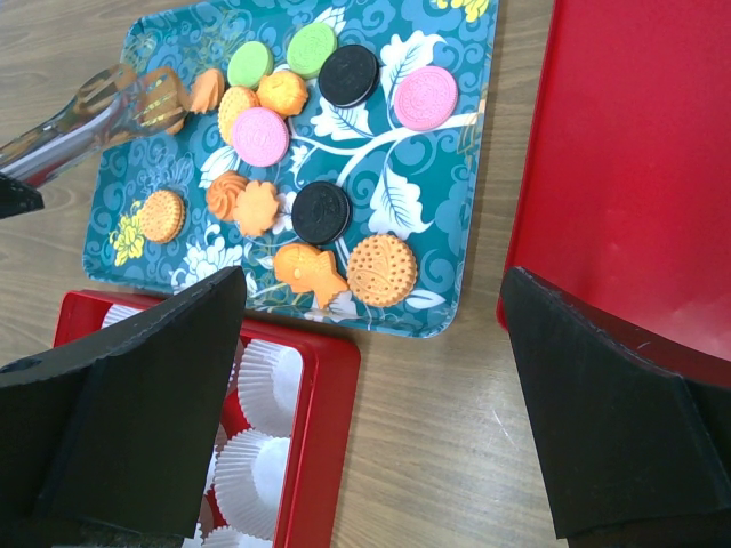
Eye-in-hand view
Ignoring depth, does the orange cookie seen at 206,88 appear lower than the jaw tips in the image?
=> No.
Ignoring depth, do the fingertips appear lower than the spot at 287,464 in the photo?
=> No.
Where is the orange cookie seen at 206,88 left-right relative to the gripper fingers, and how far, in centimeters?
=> Just about 13.9 cm left.
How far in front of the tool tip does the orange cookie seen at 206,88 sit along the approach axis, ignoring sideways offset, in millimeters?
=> Roughly 280 mm.
